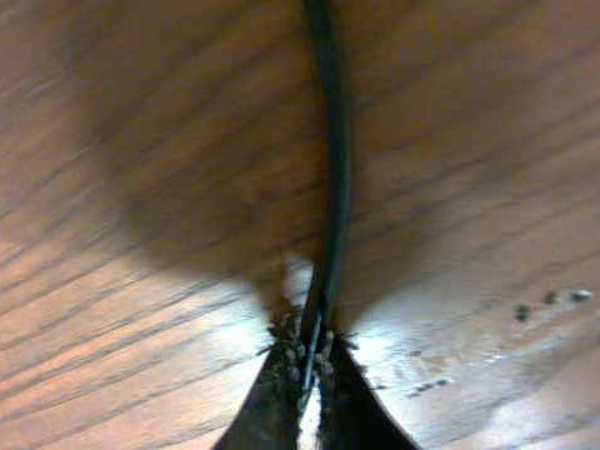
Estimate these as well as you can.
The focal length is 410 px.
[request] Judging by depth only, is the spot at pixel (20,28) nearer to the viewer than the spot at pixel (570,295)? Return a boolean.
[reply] True
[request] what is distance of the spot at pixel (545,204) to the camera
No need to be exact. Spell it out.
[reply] Eight centimetres.
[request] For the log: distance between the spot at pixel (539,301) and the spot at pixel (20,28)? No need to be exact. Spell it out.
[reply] Eleven centimetres.
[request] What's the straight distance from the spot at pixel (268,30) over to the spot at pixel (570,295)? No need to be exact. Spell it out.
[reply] Eight centimetres.
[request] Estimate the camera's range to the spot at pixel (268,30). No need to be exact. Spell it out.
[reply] Six centimetres.
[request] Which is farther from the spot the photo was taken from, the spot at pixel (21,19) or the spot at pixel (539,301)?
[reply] The spot at pixel (539,301).
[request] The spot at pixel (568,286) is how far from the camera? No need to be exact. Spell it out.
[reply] Nine centimetres.
